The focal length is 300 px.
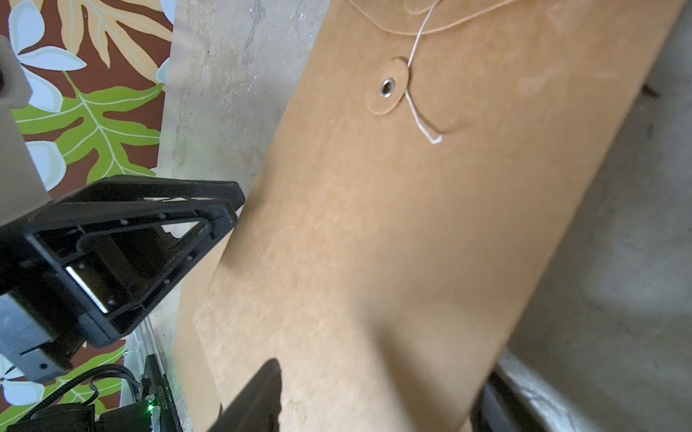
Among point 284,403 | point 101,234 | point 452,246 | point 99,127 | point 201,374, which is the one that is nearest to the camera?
point 452,246

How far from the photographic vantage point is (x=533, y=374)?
0.330 feet

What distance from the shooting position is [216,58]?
1.175 feet

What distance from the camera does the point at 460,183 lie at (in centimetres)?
9.5

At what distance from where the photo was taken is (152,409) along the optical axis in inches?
17.55

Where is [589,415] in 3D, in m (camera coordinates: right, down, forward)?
(0.076, 0.058, 0.088)

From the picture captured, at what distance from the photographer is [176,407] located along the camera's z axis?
431mm

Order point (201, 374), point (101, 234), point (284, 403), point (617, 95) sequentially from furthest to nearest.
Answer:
point (201, 374)
point (101, 234)
point (284, 403)
point (617, 95)

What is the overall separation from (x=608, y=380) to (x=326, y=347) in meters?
0.097

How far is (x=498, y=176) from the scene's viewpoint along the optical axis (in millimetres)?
86

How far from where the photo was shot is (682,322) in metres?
0.073

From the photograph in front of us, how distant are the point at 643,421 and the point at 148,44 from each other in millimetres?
746

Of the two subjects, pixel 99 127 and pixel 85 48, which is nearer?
pixel 85 48

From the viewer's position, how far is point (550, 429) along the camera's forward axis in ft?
0.316

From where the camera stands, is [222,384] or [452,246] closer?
[452,246]

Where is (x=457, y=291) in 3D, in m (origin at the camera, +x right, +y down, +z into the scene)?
(0.035, 0.022, 0.091)

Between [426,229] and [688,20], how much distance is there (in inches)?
3.48

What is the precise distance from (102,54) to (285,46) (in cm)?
49.1

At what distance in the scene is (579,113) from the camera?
0.238 feet

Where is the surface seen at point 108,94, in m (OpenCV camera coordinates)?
(-0.415, -0.202, 0.560)

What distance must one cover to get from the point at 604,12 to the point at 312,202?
12.5 centimetres

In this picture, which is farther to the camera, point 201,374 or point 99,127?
point 99,127

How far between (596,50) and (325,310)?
0.124 metres
